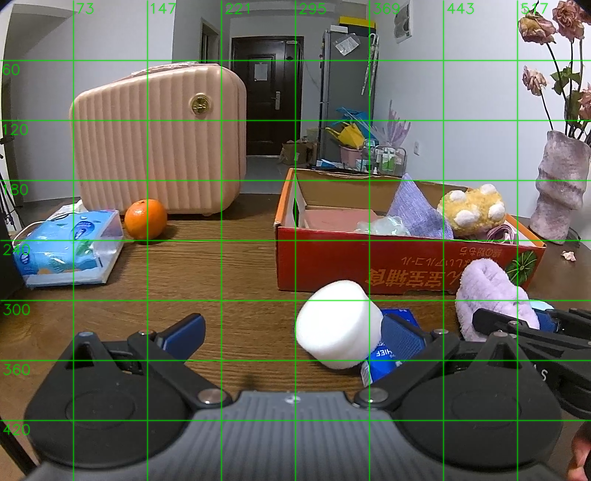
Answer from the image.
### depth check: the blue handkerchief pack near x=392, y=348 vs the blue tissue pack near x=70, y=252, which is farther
blue tissue pack

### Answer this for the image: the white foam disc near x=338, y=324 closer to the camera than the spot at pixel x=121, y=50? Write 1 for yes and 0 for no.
1

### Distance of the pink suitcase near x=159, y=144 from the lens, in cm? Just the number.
35.0

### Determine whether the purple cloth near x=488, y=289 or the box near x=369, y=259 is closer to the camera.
purple cloth

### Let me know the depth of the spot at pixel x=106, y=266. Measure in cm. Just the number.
26.8

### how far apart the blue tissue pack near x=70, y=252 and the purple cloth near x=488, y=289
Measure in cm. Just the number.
40.6

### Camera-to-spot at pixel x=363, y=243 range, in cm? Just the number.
23.8

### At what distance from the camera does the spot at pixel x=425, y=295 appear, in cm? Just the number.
26.9

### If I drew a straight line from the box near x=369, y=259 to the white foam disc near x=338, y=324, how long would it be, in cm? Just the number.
9.6

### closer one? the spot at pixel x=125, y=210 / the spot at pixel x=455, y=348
spot at pixel x=455, y=348

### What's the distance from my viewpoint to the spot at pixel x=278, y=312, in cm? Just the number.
24.7

